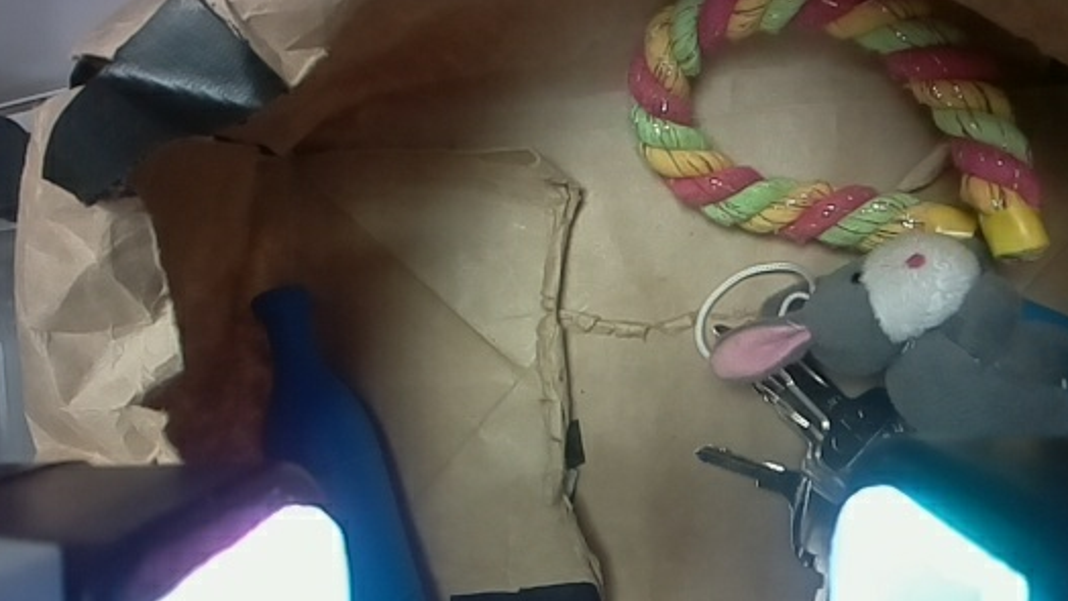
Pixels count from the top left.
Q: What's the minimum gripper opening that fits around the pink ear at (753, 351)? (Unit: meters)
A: 0.012 meters.
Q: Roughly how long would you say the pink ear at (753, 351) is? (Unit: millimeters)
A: 22 millimeters.
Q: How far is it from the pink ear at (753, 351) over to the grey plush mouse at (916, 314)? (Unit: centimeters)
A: 3.8 centimeters.
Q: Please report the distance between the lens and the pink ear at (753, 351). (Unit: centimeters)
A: 16.5 centimeters.
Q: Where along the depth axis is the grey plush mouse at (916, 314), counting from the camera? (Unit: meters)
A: 0.147 meters.
